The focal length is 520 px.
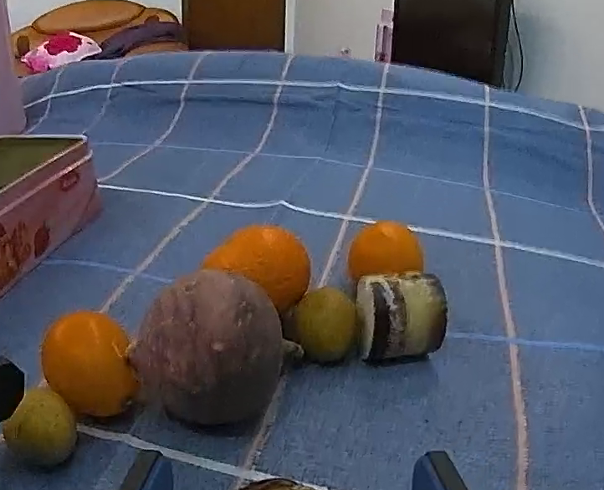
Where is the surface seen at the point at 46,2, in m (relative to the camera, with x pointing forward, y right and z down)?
(3.498, -2.026, -2.064)

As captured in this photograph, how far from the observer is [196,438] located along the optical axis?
15.8cm

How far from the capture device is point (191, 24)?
3.999 m

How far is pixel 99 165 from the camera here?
1.239ft

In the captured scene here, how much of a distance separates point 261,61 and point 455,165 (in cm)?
20.4

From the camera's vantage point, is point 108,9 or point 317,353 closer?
point 317,353

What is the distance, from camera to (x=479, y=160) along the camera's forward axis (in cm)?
38.7

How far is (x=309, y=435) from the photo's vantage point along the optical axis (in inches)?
6.40

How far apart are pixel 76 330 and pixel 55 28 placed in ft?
12.978

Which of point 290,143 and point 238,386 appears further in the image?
point 290,143

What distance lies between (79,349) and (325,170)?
24.4cm

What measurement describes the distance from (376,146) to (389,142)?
0.011 metres

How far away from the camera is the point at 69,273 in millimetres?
243

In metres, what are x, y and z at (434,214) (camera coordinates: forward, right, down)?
(0.317, 0.083, -0.021)

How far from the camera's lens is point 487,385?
0.183 meters

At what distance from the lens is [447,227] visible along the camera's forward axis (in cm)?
30.0

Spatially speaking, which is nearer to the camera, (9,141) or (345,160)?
(9,141)

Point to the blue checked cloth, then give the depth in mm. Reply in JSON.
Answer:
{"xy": [577, 270], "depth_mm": 265}
